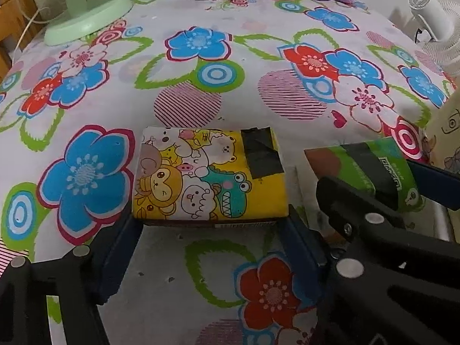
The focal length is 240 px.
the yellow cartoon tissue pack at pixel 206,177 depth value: 0.109 m.
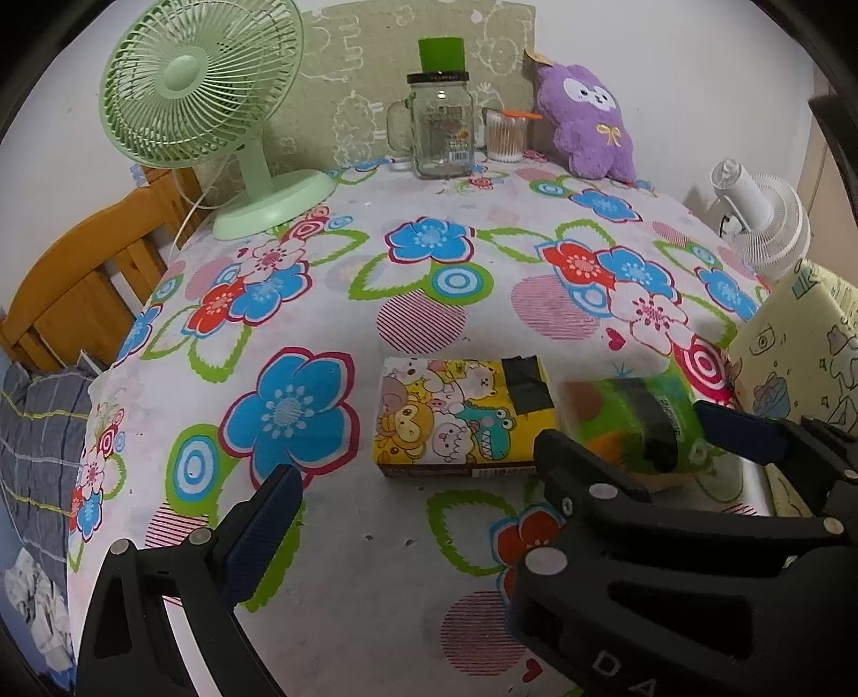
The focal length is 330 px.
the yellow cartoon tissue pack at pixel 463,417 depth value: 0.129 m.
